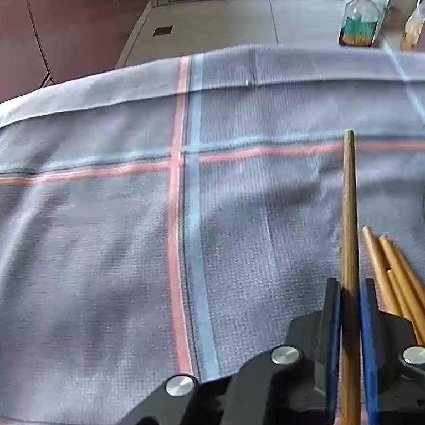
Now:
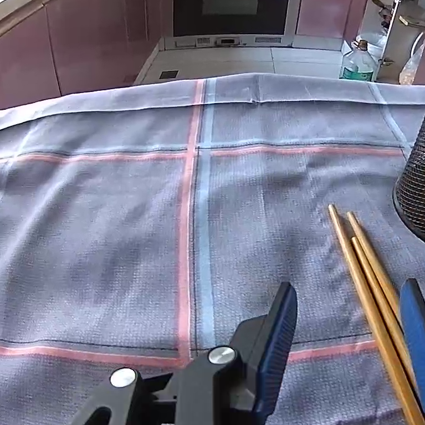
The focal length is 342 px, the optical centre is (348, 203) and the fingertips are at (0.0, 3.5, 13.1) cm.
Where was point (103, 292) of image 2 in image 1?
[93, 359]
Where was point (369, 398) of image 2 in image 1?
out of view
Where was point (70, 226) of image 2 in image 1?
[44, 273]
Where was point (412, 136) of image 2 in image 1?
out of view
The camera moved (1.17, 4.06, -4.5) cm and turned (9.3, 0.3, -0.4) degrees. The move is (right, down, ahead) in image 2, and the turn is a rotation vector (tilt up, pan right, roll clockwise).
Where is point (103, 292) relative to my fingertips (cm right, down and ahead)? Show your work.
Match in image 1: (93, 359)
Lens distortion: too large to triangulate
Estimated depth ≈ 14.4 cm
Right of the camera ≈ -13.1 cm
Down from the camera ≈ 4.8 cm
Offset = (right, down, depth) − fingertips = (-13.1, 4.8, 14.4) − (0.0, 3.5, 13.1) = (-13.1, 1.3, 1.3) cm
Between the fingers? no
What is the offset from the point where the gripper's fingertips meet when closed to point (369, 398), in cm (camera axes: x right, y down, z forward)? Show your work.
Match in image 1: out of view, so can't triangulate
Estimated depth ≈ 14.2 cm
Right of the camera ≈ 1.0 cm
Down from the camera ≈ 9.2 cm
Offset = (right, down, depth) − fingertips = (1.0, 9.2, 14.2) − (0.0, 3.5, 13.1) = (1.0, 5.7, 1.1) cm
Between the fingers? no
